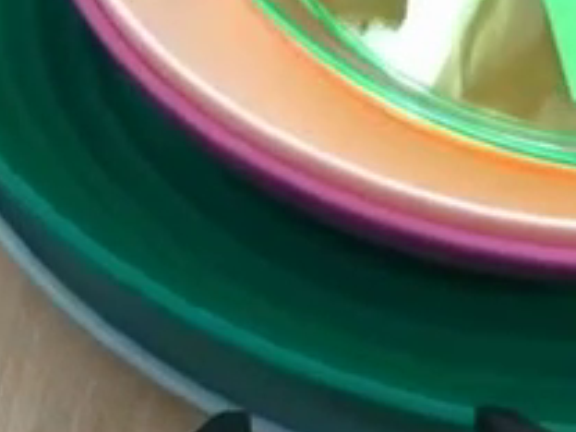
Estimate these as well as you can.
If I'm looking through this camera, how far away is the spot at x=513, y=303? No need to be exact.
Close to 6 in.
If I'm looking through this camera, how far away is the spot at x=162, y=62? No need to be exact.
Close to 6 in.
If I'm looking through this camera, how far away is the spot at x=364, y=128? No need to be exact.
Close to 6 in.
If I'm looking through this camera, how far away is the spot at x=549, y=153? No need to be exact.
Close to 6 in.
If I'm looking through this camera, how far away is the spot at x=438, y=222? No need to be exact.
Close to 5 in.
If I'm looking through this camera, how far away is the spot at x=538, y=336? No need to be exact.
Close to 6 in.
